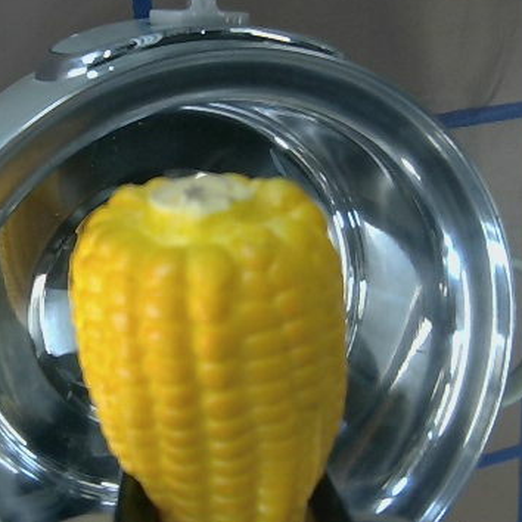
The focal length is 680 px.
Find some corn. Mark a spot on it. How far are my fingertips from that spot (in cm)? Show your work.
Where the fingertips would meet: at (218, 484), depth ≈ 16.0 cm
Corn: at (207, 277), depth ≈ 10.8 cm
Forward = object depth − fingertip depth = 10.8 − 16.0 = -5.2 cm
Right of the fingertips ≈ -0.6 cm
Down from the fingertips ≈ -5.2 cm
Total distance = √(forward² + right² + down²) = √((-5.2)² + (-0.6)² + (-5.2)²) = 7.4 cm
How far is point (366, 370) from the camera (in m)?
0.327
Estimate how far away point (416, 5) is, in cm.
38.2
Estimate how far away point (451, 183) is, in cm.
26.0
